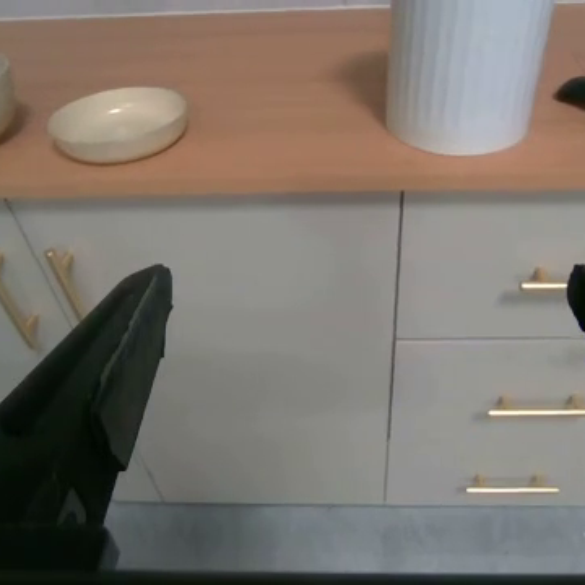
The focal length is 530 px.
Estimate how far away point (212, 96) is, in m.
0.598
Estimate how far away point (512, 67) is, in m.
0.471
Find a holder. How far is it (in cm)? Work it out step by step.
Location: (463, 69)
Edge pixels: (387, 78), (538, 78)
Size in pixels = 538 - 387 = 151 px
Physical size: about 14.1 cm
Distance = focal length * physical size / size in pixels = 530 * 14.1 / 151 = 49.5 cm
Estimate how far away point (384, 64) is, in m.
0.662
